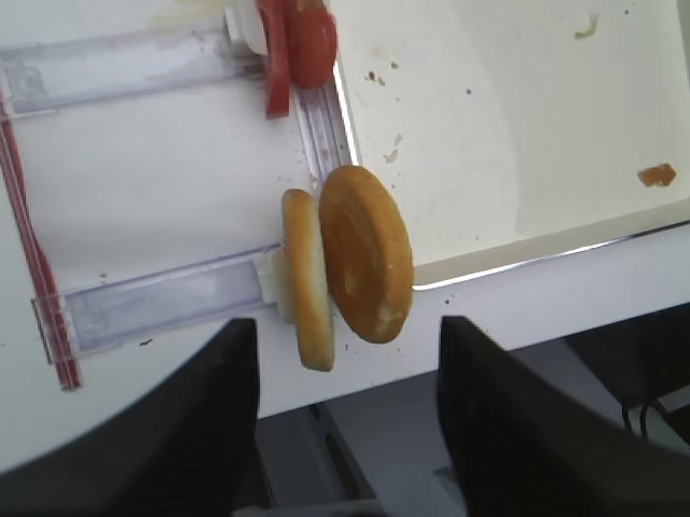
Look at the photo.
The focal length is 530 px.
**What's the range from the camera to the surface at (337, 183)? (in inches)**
It's 10.4 in away.

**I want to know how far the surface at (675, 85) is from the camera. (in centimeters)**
That's 35.9 cm.

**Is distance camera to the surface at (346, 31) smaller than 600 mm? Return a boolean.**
true

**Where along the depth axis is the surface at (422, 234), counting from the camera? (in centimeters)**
I'd estimate 33.4 cm.

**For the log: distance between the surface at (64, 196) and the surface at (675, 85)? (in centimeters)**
roughly 39.2 cm

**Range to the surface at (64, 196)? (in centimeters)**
29.6 cm, roughly.

